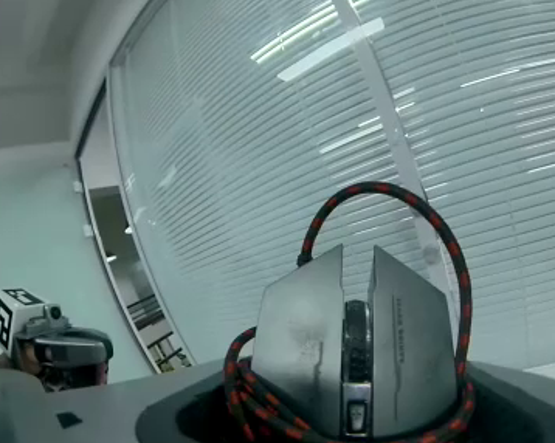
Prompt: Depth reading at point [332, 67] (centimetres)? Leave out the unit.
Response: 51.2

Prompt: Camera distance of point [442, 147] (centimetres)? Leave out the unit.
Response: 39.5

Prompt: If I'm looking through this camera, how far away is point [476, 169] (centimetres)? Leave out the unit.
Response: 35.9

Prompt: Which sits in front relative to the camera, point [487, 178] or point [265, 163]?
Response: point [487, 178]

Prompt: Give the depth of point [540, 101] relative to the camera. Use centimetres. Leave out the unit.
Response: 25.4

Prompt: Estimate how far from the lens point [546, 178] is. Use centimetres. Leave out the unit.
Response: 26.9

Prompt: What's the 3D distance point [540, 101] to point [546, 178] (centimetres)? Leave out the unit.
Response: 16.8

